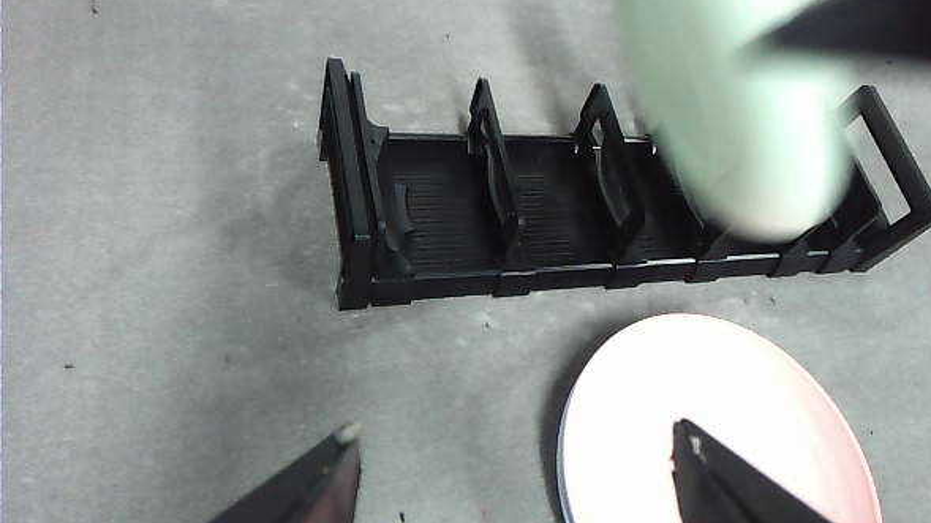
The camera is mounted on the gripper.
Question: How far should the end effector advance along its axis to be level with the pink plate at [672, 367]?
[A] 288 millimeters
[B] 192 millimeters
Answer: A

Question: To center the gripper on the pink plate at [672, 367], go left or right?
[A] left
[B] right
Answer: B

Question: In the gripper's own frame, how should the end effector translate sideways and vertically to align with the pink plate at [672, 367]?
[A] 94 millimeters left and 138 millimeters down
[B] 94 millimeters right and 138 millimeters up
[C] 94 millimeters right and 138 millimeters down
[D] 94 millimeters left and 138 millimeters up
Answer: C

